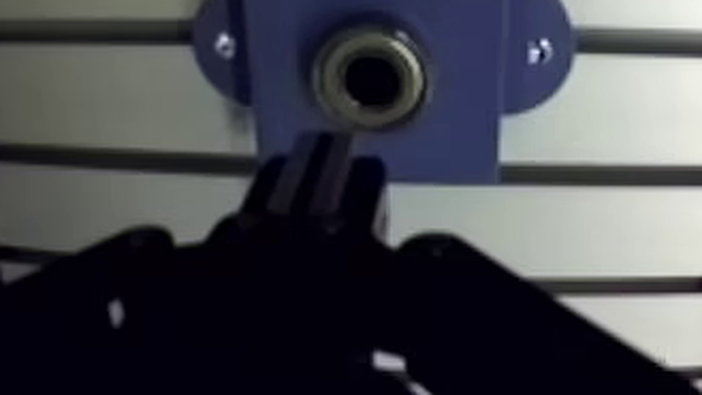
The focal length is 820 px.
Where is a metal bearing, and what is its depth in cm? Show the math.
Location: (372, 71)
Opposite edges: (312, 77), (429, 77)
Size in the image = 429 - 312 = 117 px
True size ≈ 3.3 cm
Distance = focal length * true size / size in the image = 820 * 3.3 / 117 = 23.1 cm
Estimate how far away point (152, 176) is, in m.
0.280
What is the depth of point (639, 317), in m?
0.309
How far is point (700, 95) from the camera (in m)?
0.267
